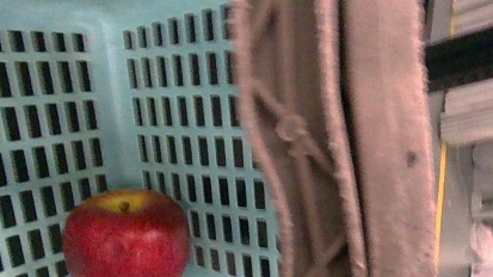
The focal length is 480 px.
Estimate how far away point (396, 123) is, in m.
0.072
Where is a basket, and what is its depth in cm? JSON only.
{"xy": [80, 53], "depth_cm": 31.8}
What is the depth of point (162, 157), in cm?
34.3
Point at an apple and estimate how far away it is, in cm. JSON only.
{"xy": [128, 237], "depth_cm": 29.9}
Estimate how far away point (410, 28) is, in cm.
7.1
